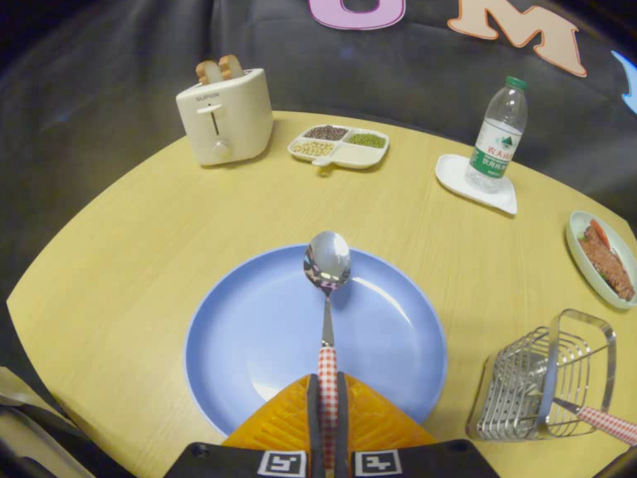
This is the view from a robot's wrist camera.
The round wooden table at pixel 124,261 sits 300 millimetres from the camera.
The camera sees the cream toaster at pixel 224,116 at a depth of 362 millimetres.
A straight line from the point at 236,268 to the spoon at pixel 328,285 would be 87 millimetres long.
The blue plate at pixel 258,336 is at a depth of 216 millimetres.
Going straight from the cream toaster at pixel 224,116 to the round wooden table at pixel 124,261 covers 278 millimetres.
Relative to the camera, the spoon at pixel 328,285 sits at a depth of 218 millimetres.
